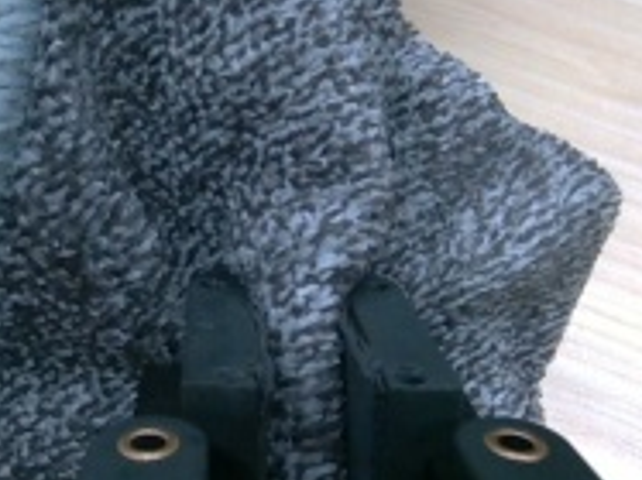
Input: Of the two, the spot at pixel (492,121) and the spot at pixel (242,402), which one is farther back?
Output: Between the spot at pixel (492,121) and the spot at pixel (242,402), the greater distance from the camera belongs to the spot at pixel (492,121).
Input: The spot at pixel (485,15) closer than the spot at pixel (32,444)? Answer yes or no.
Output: no
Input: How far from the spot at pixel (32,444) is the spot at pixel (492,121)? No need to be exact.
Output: Measured point to point, the spot at pixel (492,121) and the spot at pixel (32,444) are 86 millimeters apart.
